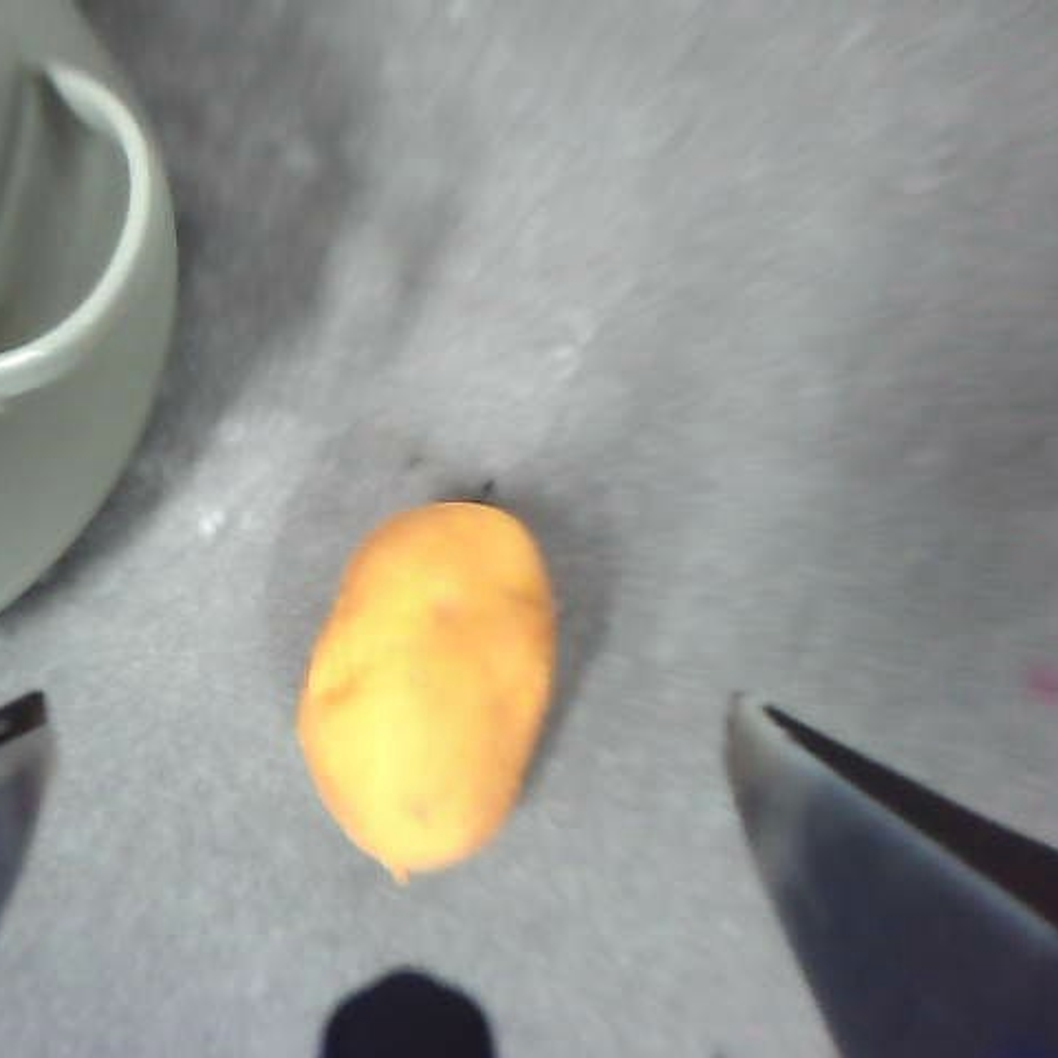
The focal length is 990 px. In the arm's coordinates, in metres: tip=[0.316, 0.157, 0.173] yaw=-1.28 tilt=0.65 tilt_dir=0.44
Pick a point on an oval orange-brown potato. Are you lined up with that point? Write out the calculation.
Oval orange-brown potato: pixel (426, 695)
Going straight down, the gripper lands at: (436, 755)
Gap right in the image: about -0.002 m
Gap up in the image: about 0.014 m
Image right, in the arm's axes = (cos(yaw), sin(yaw)) = (cos(-1.28), sin(-1.28)) = (0.287, -0.958)
Image up, in the arm's axes = (-sin(yaw), cos(yaw)) = (0.958, 0.287)
Move = gap right * image right + gap up * image up = -0.002 * (0.287, -0.958) + 0.014 * (0.958, 0.287) = (0.013, 0.006) m
Target = tip + move = (0.316, 0.157) + (0.013, 0.006) = (0.329, 0.163) m
Distance to move = sqrt(0.013^2 + 0.006^2) = 0.014 m
Lined up (within 0.02 m)? 0.014 < 0.02, so yes
